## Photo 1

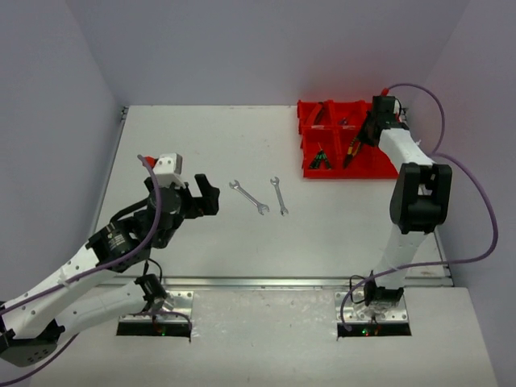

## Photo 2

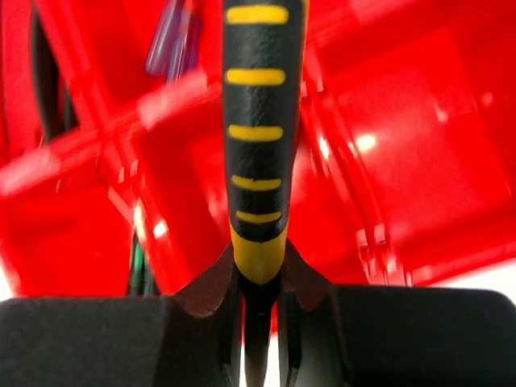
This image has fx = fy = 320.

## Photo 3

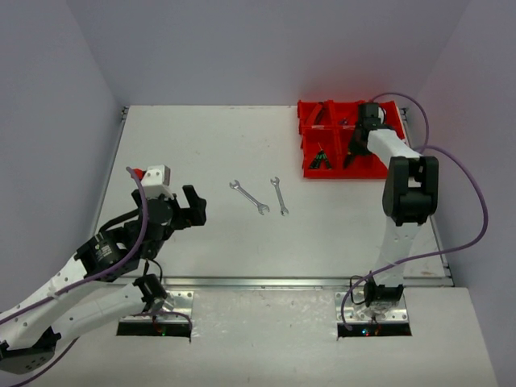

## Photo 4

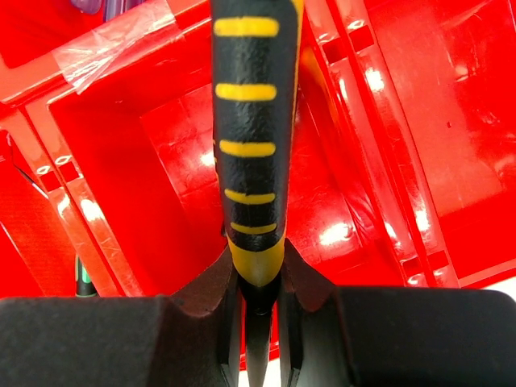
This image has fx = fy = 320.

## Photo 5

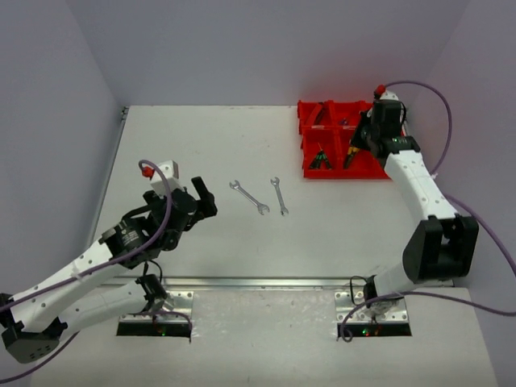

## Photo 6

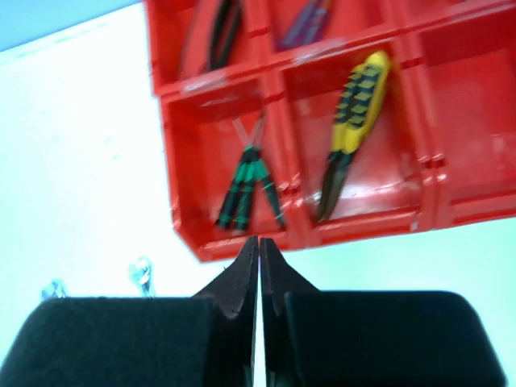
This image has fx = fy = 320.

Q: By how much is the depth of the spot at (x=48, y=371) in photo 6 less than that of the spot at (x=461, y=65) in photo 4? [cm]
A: 14.9
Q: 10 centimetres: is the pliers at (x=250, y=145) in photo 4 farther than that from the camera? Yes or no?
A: No
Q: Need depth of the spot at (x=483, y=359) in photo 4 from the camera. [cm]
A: 3.0
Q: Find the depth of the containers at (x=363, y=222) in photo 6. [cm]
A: 30.0
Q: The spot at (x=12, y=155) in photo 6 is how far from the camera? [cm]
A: 46.8
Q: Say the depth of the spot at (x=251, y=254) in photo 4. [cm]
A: 8.5
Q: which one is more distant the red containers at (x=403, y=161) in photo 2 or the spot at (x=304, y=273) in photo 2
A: red containers at (x=403, y=161) in photo 2
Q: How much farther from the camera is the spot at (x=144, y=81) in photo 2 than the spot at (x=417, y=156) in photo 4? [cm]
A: 13.4
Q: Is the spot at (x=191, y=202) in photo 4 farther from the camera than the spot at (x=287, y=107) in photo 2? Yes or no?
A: Yes
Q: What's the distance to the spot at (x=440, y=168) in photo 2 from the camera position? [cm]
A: 23.3
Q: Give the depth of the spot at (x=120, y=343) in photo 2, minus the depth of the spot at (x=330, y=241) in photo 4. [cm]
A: -17.2
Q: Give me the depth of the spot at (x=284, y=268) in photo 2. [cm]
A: 10.2
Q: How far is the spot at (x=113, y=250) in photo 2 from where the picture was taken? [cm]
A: 28.4
